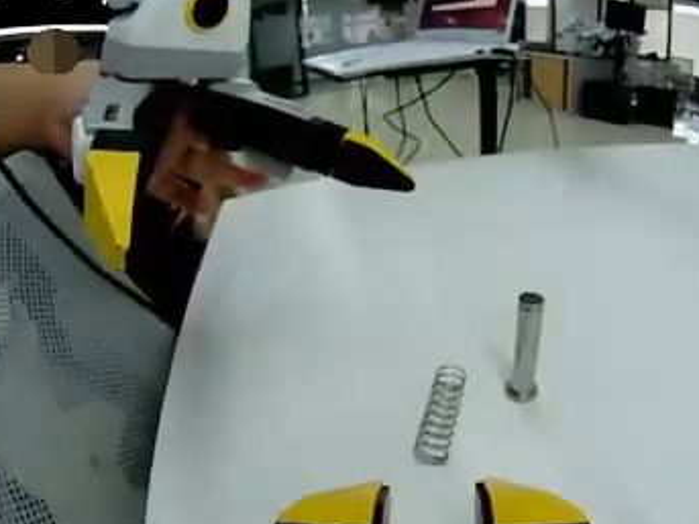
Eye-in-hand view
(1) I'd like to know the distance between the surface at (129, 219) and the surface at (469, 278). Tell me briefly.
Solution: The distance separating the surface at (129, 219) and the surface at (469, 278) is roughly 23.7 centimeters.
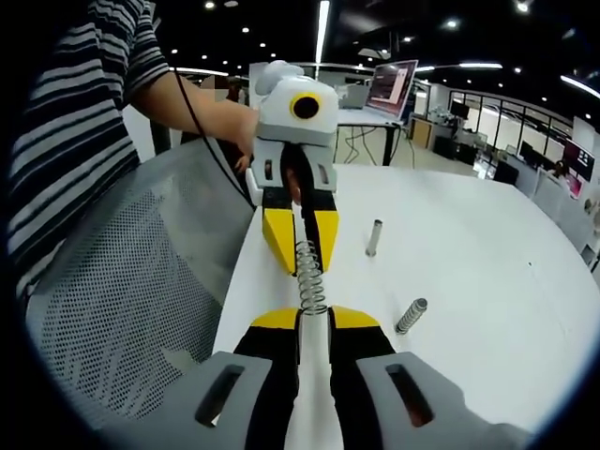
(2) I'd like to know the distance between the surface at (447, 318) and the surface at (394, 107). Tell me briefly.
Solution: The distance separating the surface at (447, 318) and the surface at (394, 107) is roughly 65.6 centimeters.
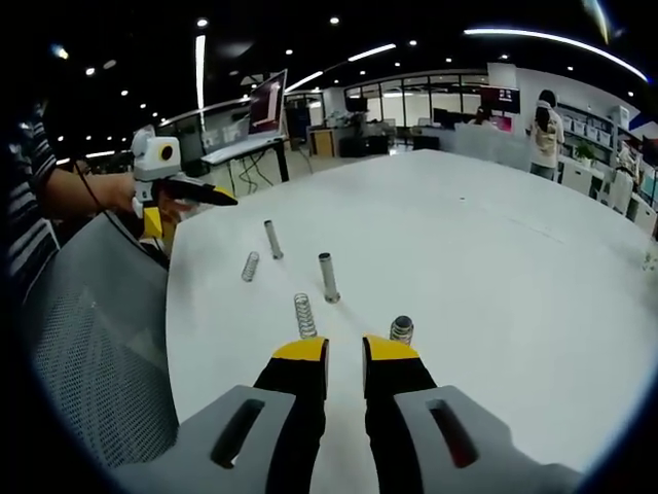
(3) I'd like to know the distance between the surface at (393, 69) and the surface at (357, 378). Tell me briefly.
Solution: The distance separating the surface at (393, 69) and the surface at (357, 378) is roughly 642.3 centimeters.
